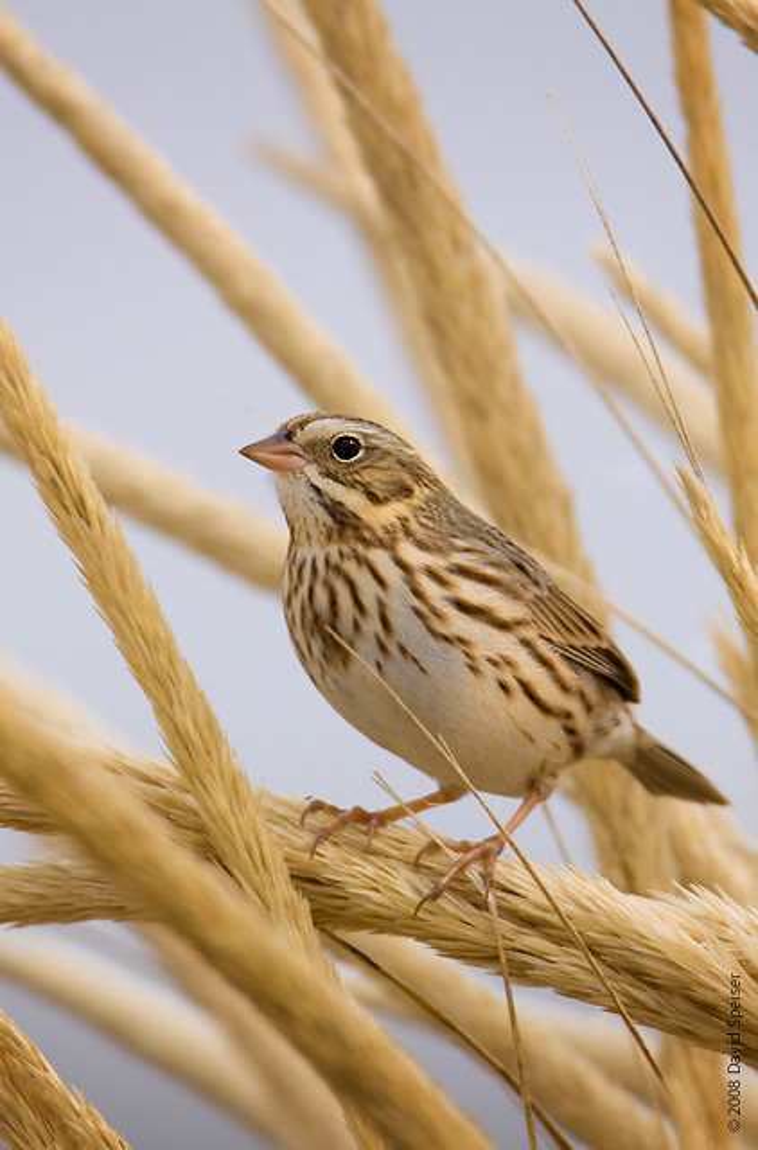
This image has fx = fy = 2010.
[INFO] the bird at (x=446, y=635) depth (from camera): 0.430 meters
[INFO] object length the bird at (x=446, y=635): 0.127 meters
